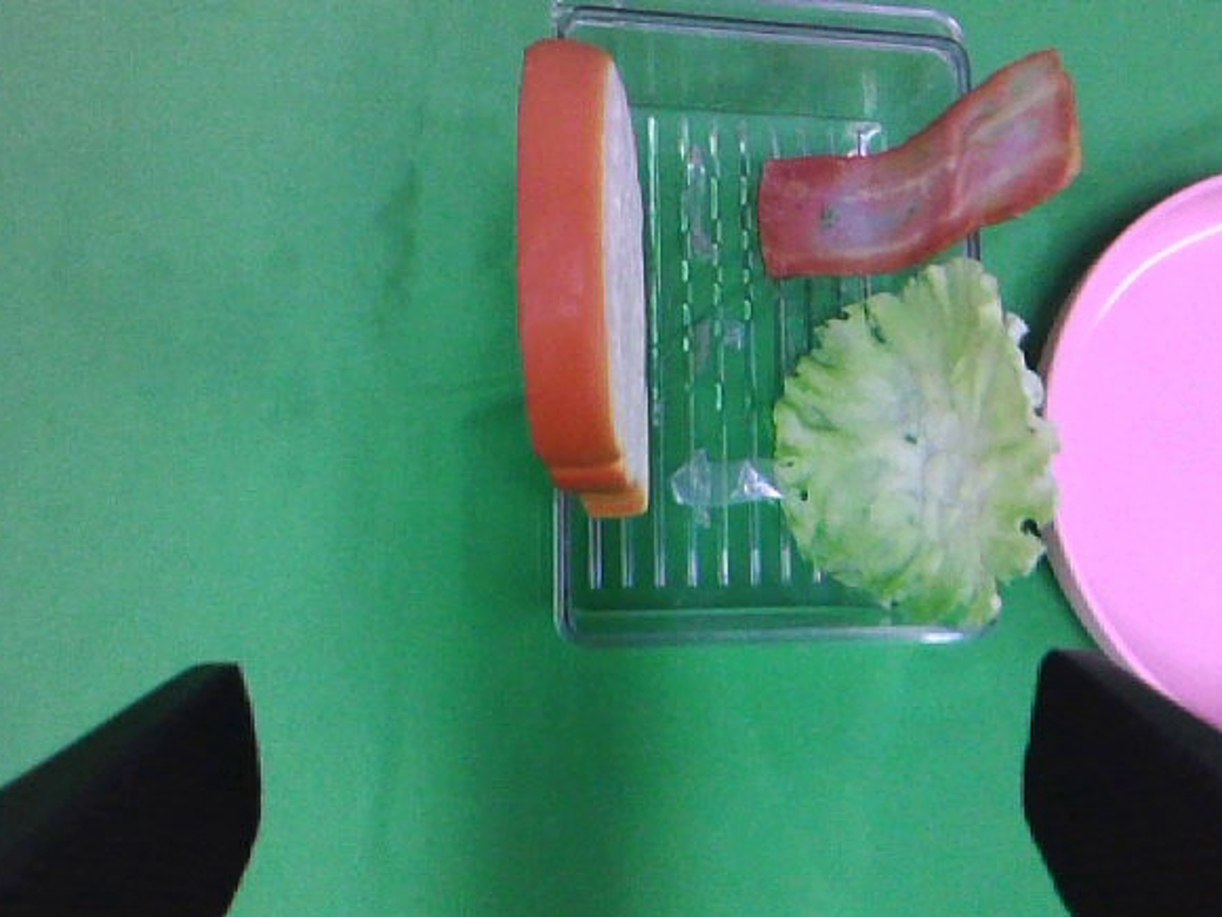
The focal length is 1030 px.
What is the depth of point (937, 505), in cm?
34.0
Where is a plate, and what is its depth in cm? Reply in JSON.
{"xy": [1178, 367], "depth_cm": 38.5}
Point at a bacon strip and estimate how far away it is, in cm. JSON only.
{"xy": [842, 215], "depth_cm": 37.0}
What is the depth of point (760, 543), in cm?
35.3
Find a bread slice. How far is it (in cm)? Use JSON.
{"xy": [581, 209], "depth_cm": 21.5}
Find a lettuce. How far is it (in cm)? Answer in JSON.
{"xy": [911, 436], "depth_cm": 35.3}
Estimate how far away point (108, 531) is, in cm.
31.5
